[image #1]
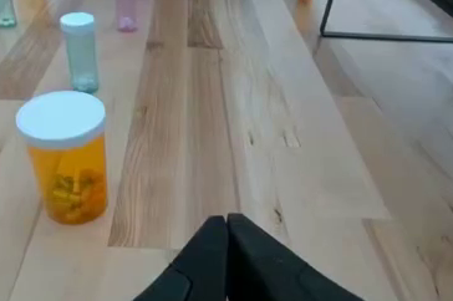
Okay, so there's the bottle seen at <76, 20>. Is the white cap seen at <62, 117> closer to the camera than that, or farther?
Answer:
closer
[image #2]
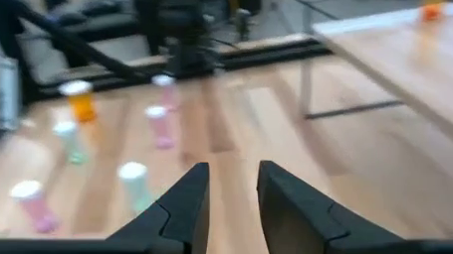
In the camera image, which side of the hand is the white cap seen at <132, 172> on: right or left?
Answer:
left
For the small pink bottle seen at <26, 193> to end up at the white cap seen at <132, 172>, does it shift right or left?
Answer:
right
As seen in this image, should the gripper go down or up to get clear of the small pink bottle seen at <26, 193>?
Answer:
up
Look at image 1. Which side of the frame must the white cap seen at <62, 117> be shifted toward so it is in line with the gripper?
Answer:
right
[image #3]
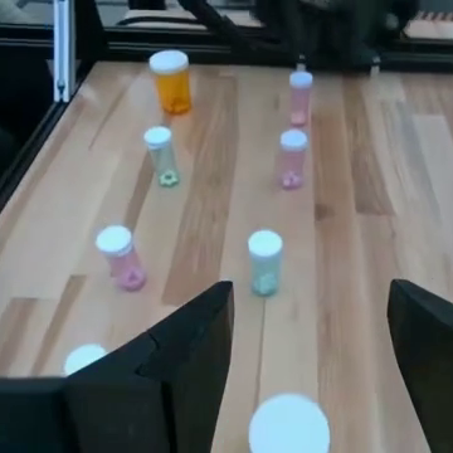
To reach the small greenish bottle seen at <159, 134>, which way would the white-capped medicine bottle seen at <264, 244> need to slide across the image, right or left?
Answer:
left
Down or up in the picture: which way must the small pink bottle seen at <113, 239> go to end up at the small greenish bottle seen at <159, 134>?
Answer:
up
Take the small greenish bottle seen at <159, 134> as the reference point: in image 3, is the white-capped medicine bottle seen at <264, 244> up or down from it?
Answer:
down
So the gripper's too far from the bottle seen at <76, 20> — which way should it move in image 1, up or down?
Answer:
up
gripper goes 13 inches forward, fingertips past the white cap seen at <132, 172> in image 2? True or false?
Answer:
true
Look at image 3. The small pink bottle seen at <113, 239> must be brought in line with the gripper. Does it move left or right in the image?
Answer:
right
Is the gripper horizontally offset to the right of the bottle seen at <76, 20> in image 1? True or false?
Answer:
true
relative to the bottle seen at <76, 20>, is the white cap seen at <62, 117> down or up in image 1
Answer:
down
